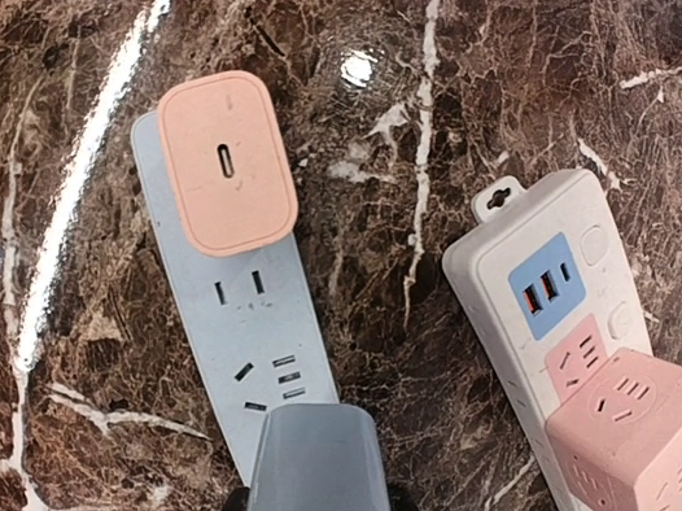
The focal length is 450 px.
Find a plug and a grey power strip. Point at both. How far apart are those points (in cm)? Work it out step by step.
Plug: at (637, 439), depth ≈ 13.1 cm
Grey power strip: at (245, 306), depth ≈ 14.5 cm
Difference across the image ≈ 15.3 cm
Depth difference = 14.5 - 13.1 = 1.4 cm
Straight-line distance = sqrt(difference across the image^2 + depth difference^2) = sqrt(15.3^2 + 1.4^2) = 15.4 cm
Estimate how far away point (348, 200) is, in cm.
17.5
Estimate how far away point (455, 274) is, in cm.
17.2
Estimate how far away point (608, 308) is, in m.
0.173
